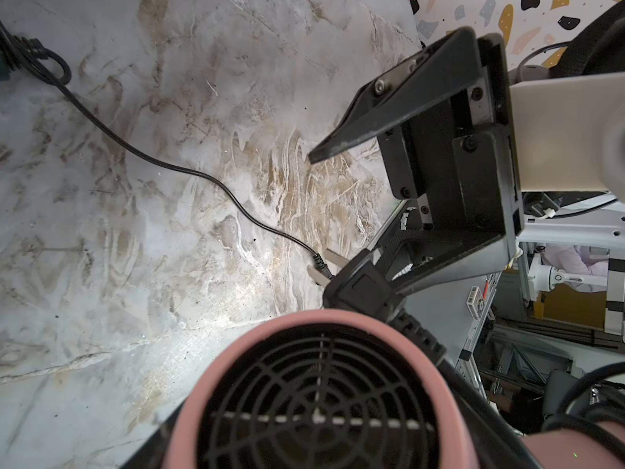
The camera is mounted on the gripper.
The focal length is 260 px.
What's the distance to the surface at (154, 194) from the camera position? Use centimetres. 27.4 centimetres
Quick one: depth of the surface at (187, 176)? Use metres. 0.292 metres
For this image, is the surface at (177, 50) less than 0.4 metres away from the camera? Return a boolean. true
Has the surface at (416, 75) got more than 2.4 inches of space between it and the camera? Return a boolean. true
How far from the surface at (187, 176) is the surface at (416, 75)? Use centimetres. 25.5 centimetres
